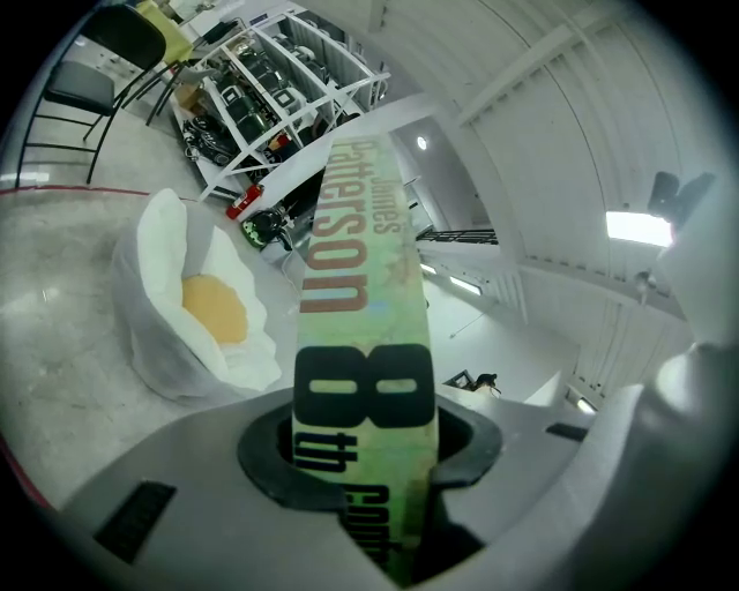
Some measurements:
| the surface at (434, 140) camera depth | 524.5 cm |
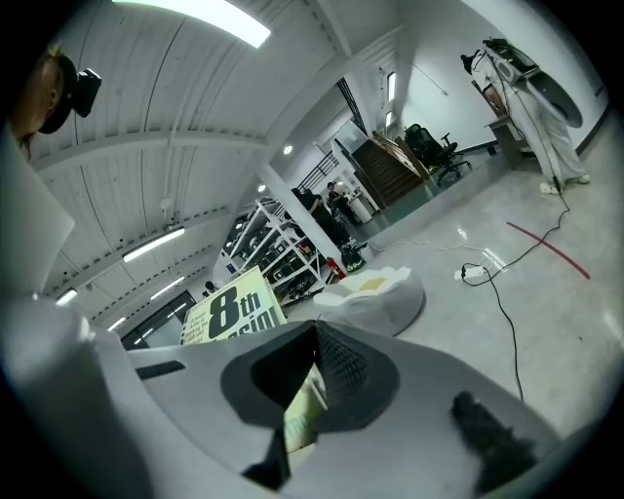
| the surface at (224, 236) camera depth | 432.5 cm |
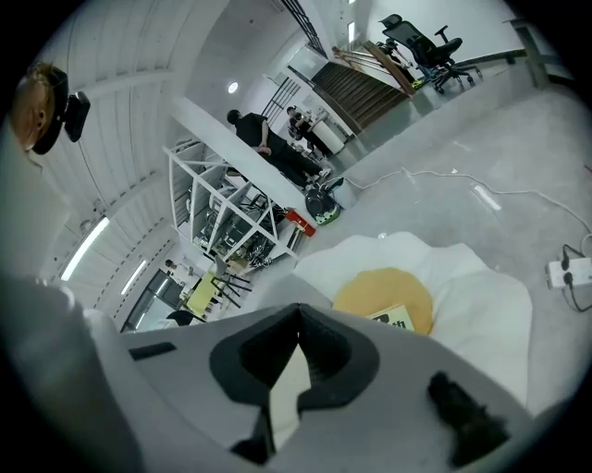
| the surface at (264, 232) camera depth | 159.7 cm |
